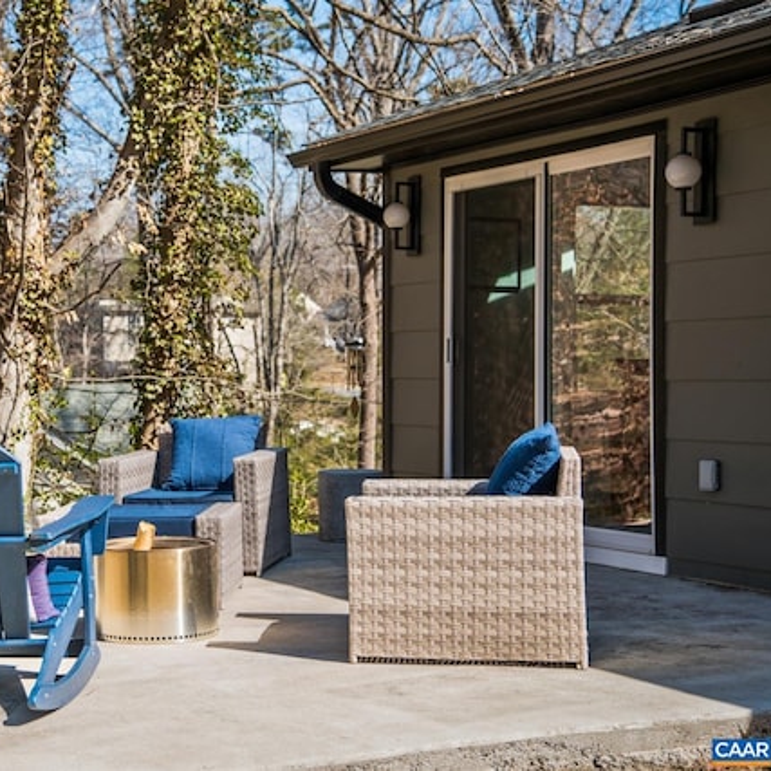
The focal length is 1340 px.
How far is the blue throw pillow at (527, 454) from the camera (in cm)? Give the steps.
Endpoints: (495, 465), (559, 465)
Physical span: about 21.8 cm
Apparent span = 559 - 495 = 64 px
Depth = focal length * physical span / apparent span = 1340 * 21.8 / 64 = 456.4 cm
